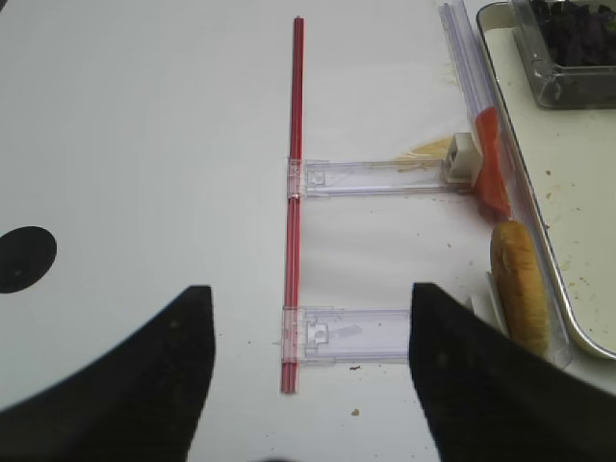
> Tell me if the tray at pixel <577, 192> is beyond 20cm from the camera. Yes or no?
yes
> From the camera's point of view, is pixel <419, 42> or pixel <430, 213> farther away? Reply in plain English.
Pixel <419, 42> is further away.
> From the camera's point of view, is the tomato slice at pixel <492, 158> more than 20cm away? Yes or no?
yes
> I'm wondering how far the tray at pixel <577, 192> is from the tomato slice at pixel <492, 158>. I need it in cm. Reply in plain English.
roughly 9.0cm
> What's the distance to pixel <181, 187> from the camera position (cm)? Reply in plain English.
Its depth is about 41.4cm.
